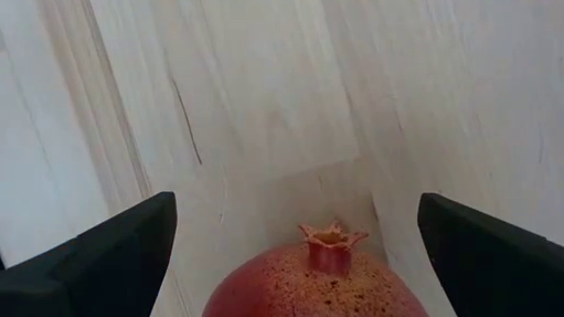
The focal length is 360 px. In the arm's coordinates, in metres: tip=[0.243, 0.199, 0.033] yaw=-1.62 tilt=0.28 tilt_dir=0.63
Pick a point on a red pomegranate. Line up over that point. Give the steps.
Red pomegranate: at (311, 297)
Going straight down, the gripper lands at: (308, 181)
Error right in the picture: about 0.005 m
Error up in the picture: about -0.021 m
Picture right, in the arm's axes = (cos(yaw), sin(yaw)) = (cos(-1.62), sin(-1.62)) = (-0.049, -0.999)
Picture up, in the arm's axes = (-sin(yaw), cos(yaw)) = (0.999, -0.049)
Move = error right * picture right + error up * picture up = 0.005 * (-0.049, -0.999) + (-0.021) * (0.999, -0.049) = (-0.021, -0.004) m
New position = tip + move = (0.243, 0.199) + (-0.021, -0.004) = (0.222, 0.195) m
Length of the move = sqrt((-0.021)^2 + (-0.004)^2) = 0.021 m
Already lined up (within 0.02 m)? 0.021 >= 0.02, so no
